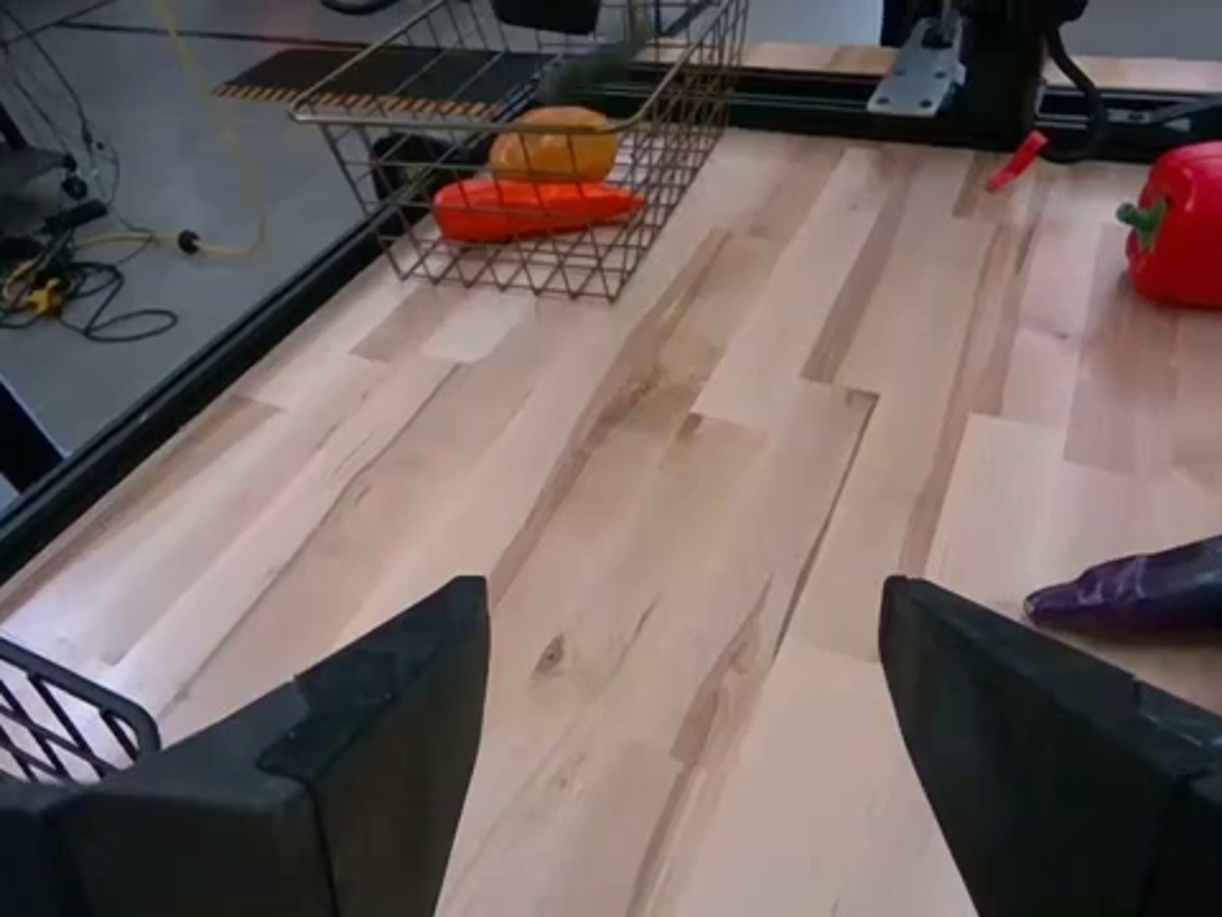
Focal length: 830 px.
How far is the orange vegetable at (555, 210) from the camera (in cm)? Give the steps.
Actual size ≈ 13.7 cm
Endpoints: (434, 210), (637, 210)
Apparent size = 637 − 434 = 203 px
Depth = focal length × actual size / apparent size = 830 × 13.7 / 203 = 56.0 cm
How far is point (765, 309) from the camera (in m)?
0.48
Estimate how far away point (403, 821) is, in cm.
7.6
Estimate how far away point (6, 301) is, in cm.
236.5
